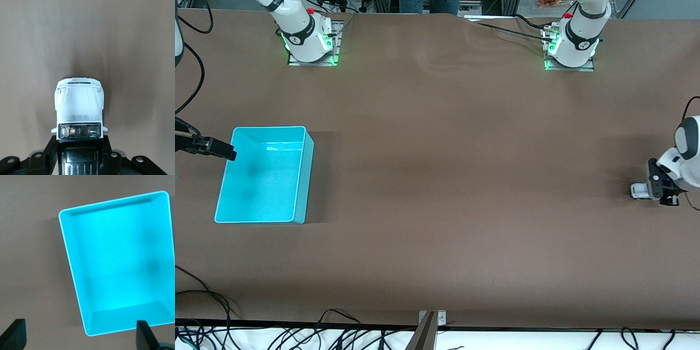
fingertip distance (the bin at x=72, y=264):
23.1 centimetres.
